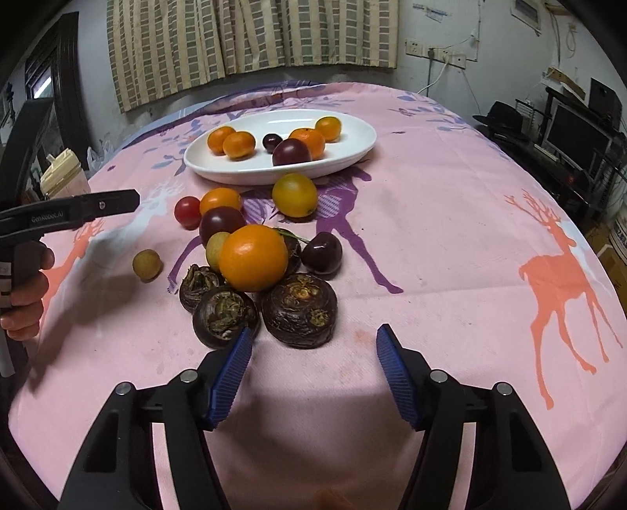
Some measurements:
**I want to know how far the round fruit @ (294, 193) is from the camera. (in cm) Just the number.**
18.8

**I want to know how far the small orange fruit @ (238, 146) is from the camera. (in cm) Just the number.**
26.2

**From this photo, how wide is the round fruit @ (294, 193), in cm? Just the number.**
3.8

